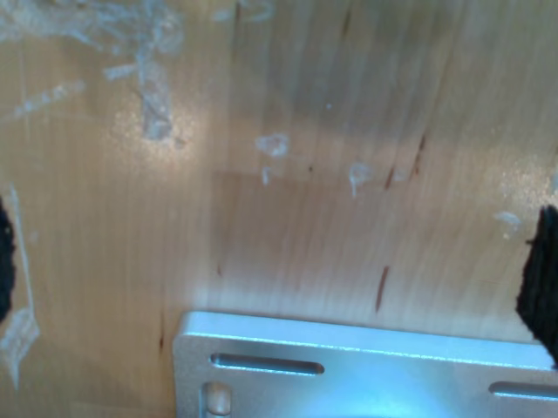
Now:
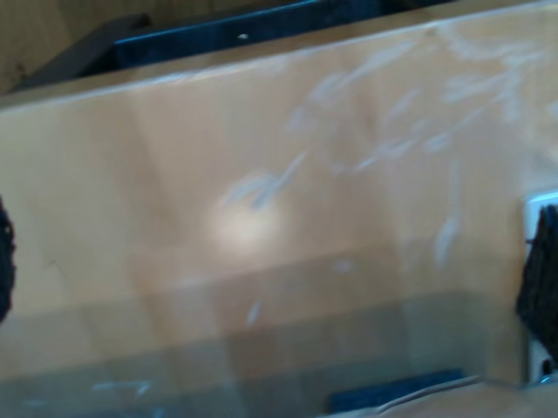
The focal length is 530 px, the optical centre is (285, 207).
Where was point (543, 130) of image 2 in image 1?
[230, 192]
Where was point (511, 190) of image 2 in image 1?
[158, 287]
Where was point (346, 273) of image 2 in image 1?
out of view
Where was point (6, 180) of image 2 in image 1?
out of view
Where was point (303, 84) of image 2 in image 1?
out of view
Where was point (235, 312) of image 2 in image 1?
out of view
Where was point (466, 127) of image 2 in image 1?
[49, 129]
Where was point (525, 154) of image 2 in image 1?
[187, 229]
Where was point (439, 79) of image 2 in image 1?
out of view
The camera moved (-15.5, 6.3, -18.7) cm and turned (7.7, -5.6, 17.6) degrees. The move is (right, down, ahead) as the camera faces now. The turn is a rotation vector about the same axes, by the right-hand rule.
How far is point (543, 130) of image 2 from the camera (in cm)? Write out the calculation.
Match in image 1: (230, 192)
Lens distortion: small
Corrected for the turn = (230, 192) rotated by (-7.7, 5.6, -17.6) degrees = (290, 272)
Disparity in x = 290 - 543 = -253 px
Pixels from centre = 290 - 285 = 5 px
Depth = (focal length × move right - pixels from centre × move ahead) / disparity = (530 × (-15.5) - 5 × (-18.7)) / (-253) = (-8215 - (-93.5)) / (-253) = -8121.5 / (-253) = 32.1 cm
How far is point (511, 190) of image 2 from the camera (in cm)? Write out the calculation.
Match in image 1: (158, 287)
Lens distortion: small
Corrected for the turn = (158, 287) rotated by (-7.7, 5.6, -17.6) degrees = (249, 387)
Disparity in x = 249 - 511 = -262 px
Pixels from centre = 249 - 285 = -36 px
Depth = (focal length × move right - pixels from centre × move ahead) / disparity = (530 × (-15.5) - (-36) × (-18.7)) / (-262) = (-8215 - 673.2) / (-262) = -8888.2 / (-262) = 33.9 cm
